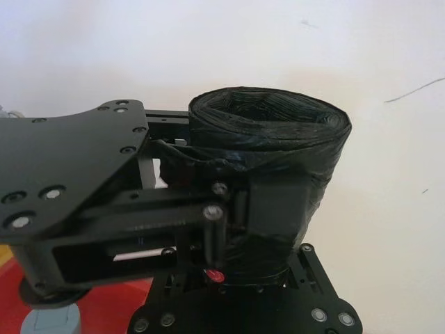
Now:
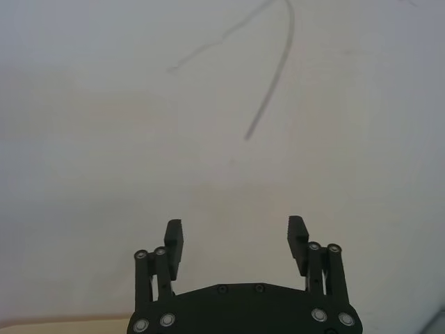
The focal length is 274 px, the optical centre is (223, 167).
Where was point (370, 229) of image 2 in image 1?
out of view
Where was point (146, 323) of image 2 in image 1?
on the gripper
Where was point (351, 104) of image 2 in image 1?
out of view
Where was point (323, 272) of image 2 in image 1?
on the gripper
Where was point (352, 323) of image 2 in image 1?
on the gripper
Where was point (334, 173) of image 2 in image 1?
out of view
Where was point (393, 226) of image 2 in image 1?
out of view
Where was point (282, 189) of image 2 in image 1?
out of view
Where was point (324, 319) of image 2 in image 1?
on the gripper
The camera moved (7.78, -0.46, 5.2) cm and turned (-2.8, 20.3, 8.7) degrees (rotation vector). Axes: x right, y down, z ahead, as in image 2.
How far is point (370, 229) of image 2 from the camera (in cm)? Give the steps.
Match in image 1: out of view, so can't triangulate
Estimated depth ≈ 27.5 cm
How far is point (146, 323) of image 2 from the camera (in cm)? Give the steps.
Match in image 1: it moves with the camera, so can't triangulate
Estimated depth ≈ 9.8 cm
